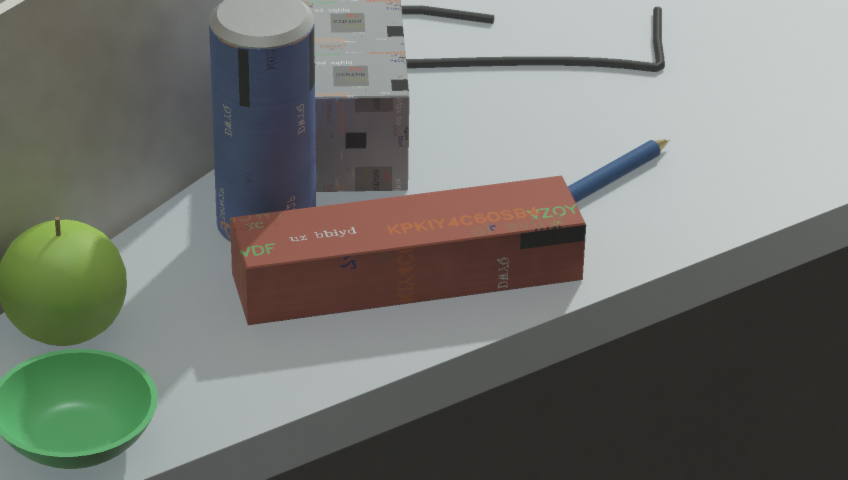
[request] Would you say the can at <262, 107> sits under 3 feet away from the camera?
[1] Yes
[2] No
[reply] [2] No
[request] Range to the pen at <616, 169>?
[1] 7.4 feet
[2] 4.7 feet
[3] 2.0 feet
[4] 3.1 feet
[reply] [2] 4.7 feet
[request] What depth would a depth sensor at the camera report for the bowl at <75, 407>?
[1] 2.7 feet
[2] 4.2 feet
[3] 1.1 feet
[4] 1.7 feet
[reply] [2] 4.2 feet
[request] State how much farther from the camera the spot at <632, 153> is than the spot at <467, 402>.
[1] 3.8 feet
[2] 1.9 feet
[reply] [2] 1.9 feet
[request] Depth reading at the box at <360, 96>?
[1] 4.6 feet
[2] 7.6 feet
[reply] [1] 4.6 feet
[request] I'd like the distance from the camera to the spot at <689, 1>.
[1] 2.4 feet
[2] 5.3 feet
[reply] [2] 5.3 feet
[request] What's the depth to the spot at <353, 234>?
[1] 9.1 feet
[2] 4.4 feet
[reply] [2] 4.4 feet
